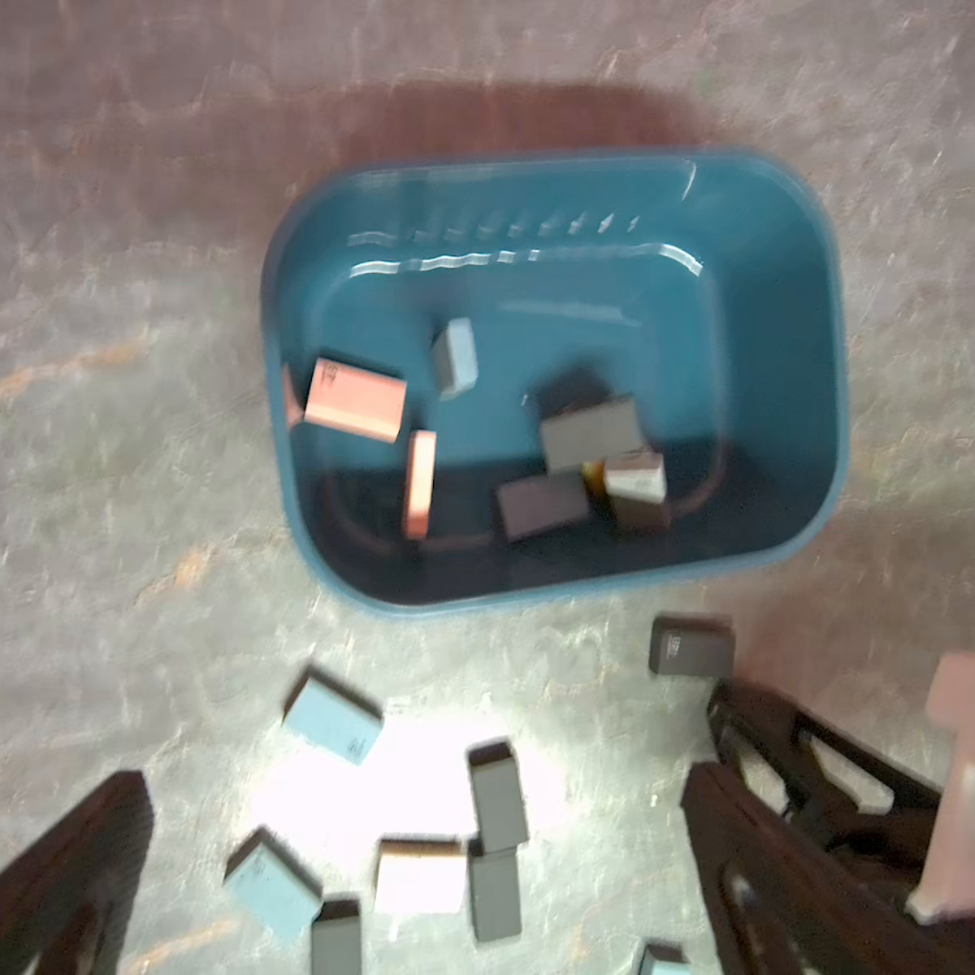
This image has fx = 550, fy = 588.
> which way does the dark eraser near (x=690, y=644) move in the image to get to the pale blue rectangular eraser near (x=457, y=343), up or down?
Up
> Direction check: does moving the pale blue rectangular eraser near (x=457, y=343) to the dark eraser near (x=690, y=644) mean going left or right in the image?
Right
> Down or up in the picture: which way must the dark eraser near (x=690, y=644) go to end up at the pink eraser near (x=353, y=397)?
Up
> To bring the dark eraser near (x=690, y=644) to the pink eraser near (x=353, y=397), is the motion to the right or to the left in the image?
Left
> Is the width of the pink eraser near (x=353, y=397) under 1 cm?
No
